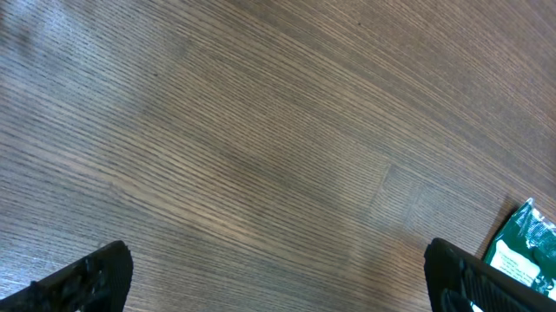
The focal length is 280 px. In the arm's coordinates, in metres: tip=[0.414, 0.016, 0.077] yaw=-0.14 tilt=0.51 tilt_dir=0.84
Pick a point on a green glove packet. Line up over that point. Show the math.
Green glove packet: pixel (519, 255)
Where the gripper would land: (235, 204)
Gap right in the picture ≈ 0.254 m
Gap up in the picture ≈ -0.058 m
Picture right, in the arm's axes = (cos(yaw), sin(yaw)) = (cos(-0.14), sin(-0.14)) = (0.990, -0.140)
Picture up, in the arm's axes = (-sin(yaw), cos(yaw)) = (0.140, 0.990)
Move = gap right × picture right + gap up × picture up = 0.254 × (0.990, -0.140) + (-0.058) × (0.140, 0.990) = (0.243, -0.093) m
Goal = tip + move = (0.414, 0.016) + (0.243, -0.093) = (0.657, -0.077) m
Distance to move = √(0.243² + (-0.093)²) = 0.260 m
Lined up already (within 0.02 m)? 0.260 ≥ 0.02, so no
